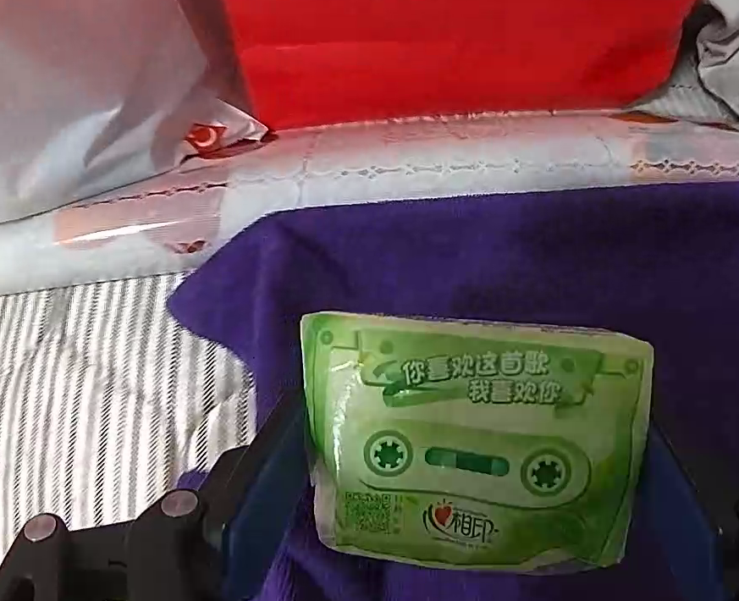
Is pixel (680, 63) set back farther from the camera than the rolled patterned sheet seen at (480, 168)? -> Yep.
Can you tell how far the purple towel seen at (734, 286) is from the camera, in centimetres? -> 18.9 centimetres.
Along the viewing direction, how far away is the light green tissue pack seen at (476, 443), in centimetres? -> 9.9 centimetres.
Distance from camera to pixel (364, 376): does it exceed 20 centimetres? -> Nope.
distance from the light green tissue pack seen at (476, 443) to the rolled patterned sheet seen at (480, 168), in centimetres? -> 12.1 centimetres.
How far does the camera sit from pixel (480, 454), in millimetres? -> 99 millimetres.
